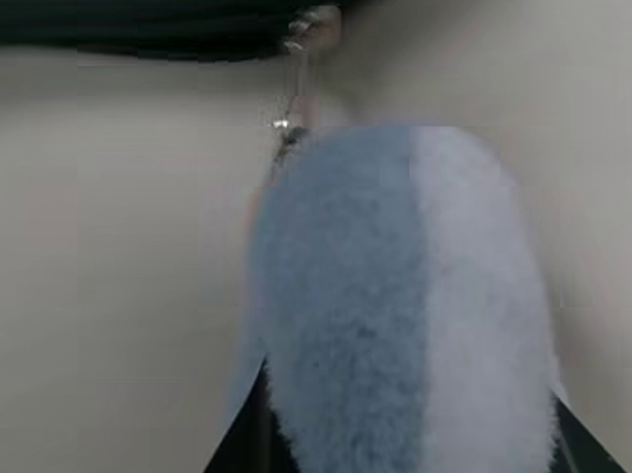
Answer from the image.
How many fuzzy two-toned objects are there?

There is one fuzzy two-toned object.

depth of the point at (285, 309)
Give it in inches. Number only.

2.7

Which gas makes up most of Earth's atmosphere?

Nitrogen

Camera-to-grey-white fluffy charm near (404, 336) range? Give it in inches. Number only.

2.4

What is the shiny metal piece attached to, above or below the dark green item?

Below the dark green item

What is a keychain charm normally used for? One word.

Decoration

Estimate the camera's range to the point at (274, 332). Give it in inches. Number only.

2.7

